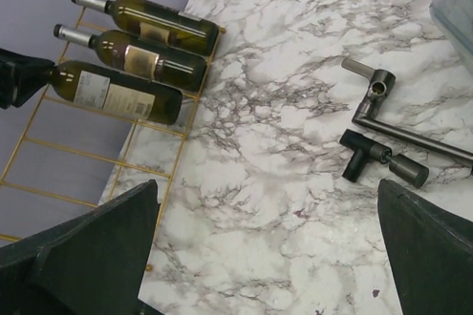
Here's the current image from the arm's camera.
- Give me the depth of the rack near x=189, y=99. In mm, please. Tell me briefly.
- Roughly 791 mm.
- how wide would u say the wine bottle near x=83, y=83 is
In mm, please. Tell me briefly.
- About 78 mm across.
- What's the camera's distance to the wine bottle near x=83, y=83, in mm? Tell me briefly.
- It's roughly 640 mm from the lens.
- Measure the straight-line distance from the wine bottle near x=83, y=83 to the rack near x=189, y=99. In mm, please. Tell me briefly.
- Somewhere around 211 mm.
